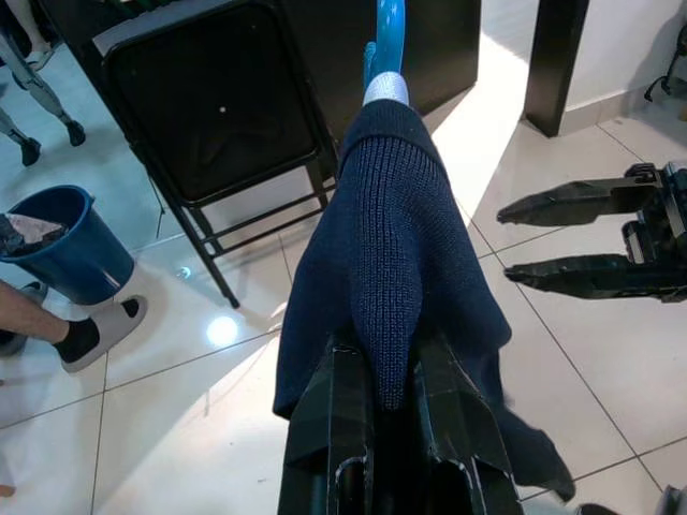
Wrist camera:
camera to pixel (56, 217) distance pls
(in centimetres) Approximately 116.7cm
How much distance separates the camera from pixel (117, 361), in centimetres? Approximately 106.7cm
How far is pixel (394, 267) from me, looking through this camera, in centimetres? Approximately 8.1cm
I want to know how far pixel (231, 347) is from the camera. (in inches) Approximately 41.0in
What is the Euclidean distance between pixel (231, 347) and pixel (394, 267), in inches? Approximately 40.3in
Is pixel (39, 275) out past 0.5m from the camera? Yep
